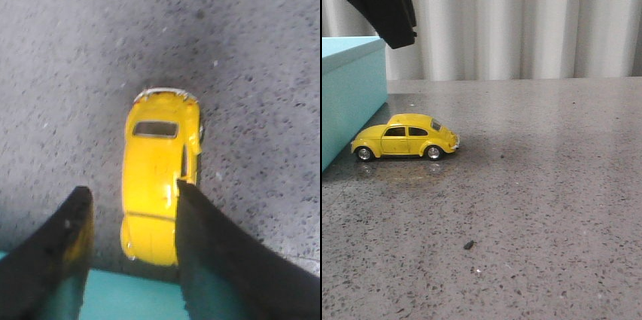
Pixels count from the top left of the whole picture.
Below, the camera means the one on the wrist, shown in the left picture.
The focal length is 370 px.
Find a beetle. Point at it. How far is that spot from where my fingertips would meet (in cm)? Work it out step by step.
Where the fingertips would meet: pixel (129, 229), depth: about 11.6 cm
Beetle: pixel (157, 177), depth: about 20.3 cm
Ahead = object depth - fingertip depth = 20.3 - 11.6 = 8.7 cm
Right of the fingertips: about 1.5 cm
Down from the fingertips: about -0.4 cm
Total distance = sqrt(ahead^2 + right^2 + down^2) = sqrt(8.7^2 + 1.5^2 + (-0.4)^2) = 8.8 cm
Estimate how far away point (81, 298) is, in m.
0.111
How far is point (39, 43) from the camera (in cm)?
26.3
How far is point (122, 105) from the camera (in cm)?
24.5
